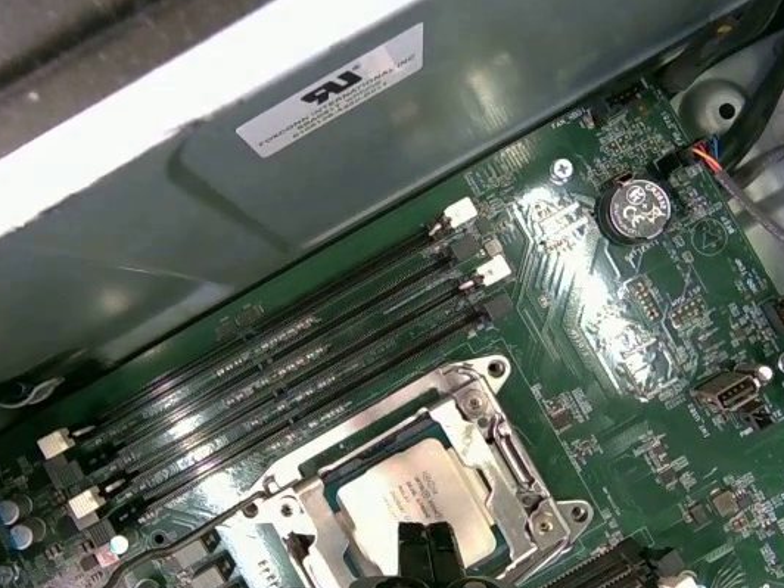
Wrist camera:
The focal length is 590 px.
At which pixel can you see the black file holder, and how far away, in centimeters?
I can't spot any black file holder.

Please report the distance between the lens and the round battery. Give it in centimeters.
Depth: 18.9 centimetres.

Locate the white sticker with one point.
(332, 92)

